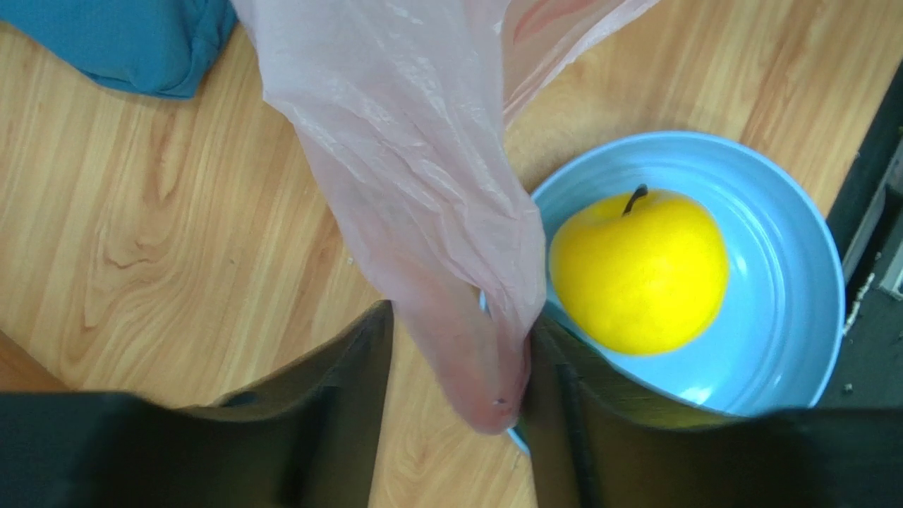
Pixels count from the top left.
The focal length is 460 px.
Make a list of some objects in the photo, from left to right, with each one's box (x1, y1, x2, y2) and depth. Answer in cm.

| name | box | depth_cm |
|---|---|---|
| blue cloth | [0, 0, 236, 99] | 20.5 |
| light blue plate | [532, 132, 845, 416] | 26.8 |
| yellow apple | [549, 185, 729, 355] | 18.8 |

